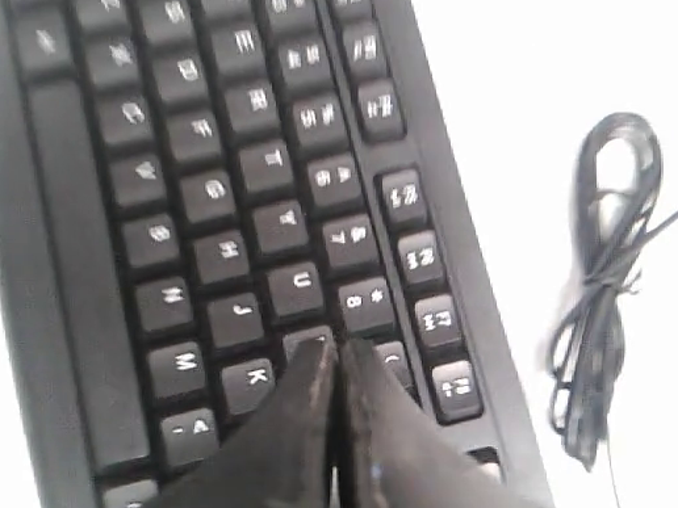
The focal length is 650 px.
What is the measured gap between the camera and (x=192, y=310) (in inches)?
7.32

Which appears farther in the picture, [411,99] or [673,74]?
[673,74]

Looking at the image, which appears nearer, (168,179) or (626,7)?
(168,179)

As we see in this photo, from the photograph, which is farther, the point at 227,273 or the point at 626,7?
the point at 626,7

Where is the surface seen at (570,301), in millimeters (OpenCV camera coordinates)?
(76, 16, 216)

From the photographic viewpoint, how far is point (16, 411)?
0.196 meters

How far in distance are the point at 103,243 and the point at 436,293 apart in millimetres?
99

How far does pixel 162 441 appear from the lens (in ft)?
0.595

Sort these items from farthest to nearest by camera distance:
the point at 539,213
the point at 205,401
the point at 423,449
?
1. the point at 539,213
2. the point at 205,401
3. the point at 423,449

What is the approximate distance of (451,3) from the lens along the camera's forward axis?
228mm

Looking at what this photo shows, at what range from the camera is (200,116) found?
19.4 cm

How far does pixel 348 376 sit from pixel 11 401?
5.58 inches

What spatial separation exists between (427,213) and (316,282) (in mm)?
39

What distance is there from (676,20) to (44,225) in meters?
0.223

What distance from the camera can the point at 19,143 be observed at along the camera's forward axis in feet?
0.638

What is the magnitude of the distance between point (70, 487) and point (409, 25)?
168 millimetres

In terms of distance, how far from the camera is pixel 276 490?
6.8 cm

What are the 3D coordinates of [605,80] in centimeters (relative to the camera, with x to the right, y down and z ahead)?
(9.2, -6.0, 22.7)

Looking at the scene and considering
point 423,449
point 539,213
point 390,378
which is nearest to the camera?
point 423,449

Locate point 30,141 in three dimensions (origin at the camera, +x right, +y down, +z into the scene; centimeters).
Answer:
(-9.3, -3.4, 19.5)

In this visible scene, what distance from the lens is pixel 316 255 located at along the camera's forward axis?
192 millimetres

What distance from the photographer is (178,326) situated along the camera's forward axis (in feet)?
0.608

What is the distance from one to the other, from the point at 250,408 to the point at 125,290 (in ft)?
0.163
